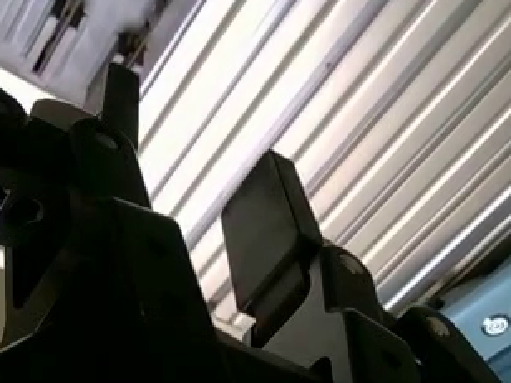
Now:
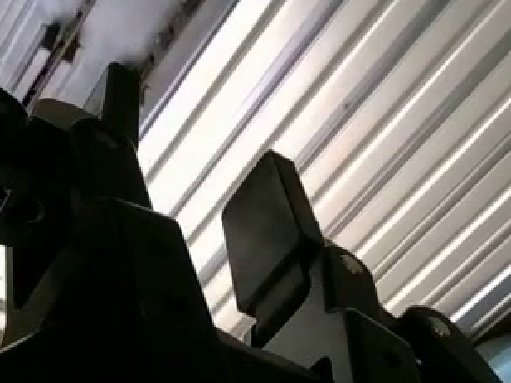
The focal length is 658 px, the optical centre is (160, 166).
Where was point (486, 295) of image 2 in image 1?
[464, 239]
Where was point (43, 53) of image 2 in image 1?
[53, 21]
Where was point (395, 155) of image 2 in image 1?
[373, 108]
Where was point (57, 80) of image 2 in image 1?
[64, 45]
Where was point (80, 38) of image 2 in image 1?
[84, 7]
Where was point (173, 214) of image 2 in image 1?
[173, 166]
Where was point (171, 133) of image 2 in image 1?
[169, 92]
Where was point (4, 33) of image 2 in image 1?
[18, 4]
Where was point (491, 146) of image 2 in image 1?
[461, 99]
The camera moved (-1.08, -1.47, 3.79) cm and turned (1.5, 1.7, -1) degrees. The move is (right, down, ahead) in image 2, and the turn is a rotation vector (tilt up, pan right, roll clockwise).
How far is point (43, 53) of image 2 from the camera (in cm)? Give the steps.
Match in image 1: (53, 21)
Lens distortion: small
Corrected for the turn = (53, 21) rotated by (-1.5, -1.7, 1) degrees = (36, 36)
Disparity in y = 36 - 53 = -17 px
Pixels from centre = 36 - 166 = -130 px
Depth = (focal length * move down - pixels from centre * move ahead) / disparity = (658 * (-1.47) - (-130) * 3.79) / (-17) = (-967.26 - (-492.7)) / (-17) = -474.56 / (-17) = 27.9 cm
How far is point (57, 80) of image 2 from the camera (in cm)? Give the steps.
Match in image 1: (64, 45)
Lens distortion: small
Corrected for the turn = (64, 45) rotated by (-1.5, -1.7, 1) degrees = (46, 60)
Disparity in y = 60 - 80 = -20 px
Pixels from centre = 60 - 166 = -106 px
Depth = (focal length * move down - pixels from centre * move ahead) / disparity = (658 * (-1.47) - (-106) * 3.79) / (-20) = (-967.26 - (-401.74)) / (-20) = -565.52 / (-20) = 28.3 cm
